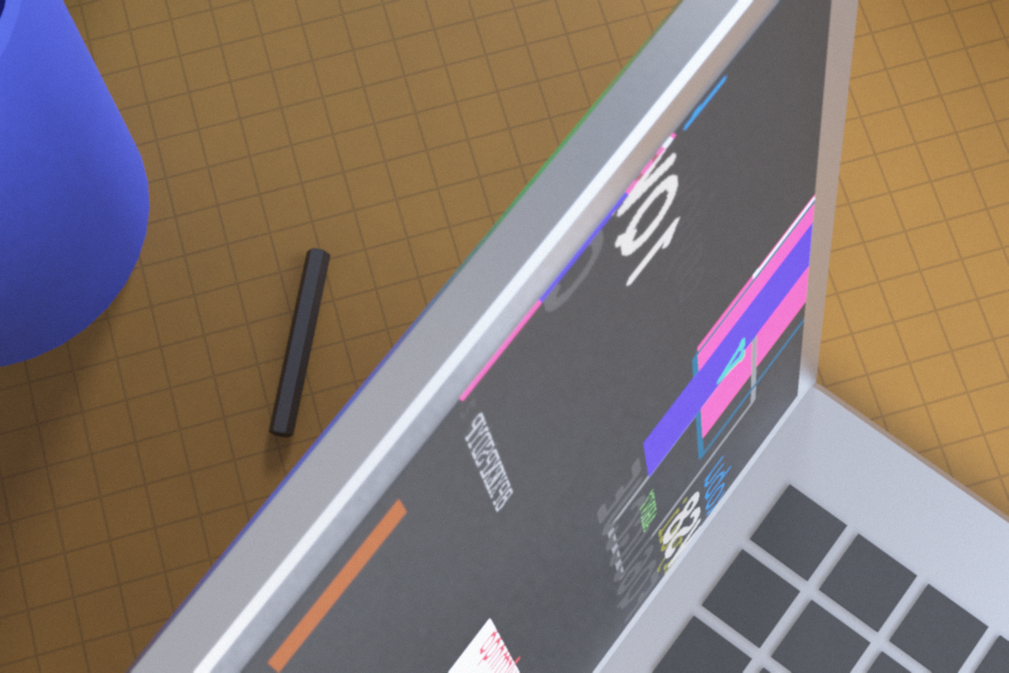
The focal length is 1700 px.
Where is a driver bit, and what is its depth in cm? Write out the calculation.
Position in the image: (299, 343)
Opposite edges: (280, 436), (319, 249)
Size in the image = √((319 − 280)² + (436 − 249)²) = 191 px
True size ≈ 4.8 cm
Distance from the camera = focal length × true size ÷ size in the image = 1700 × 4.8 ÷ 191 = 42.7 cm
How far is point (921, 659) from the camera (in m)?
0.378
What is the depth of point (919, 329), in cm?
41.6
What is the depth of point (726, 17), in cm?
21.8
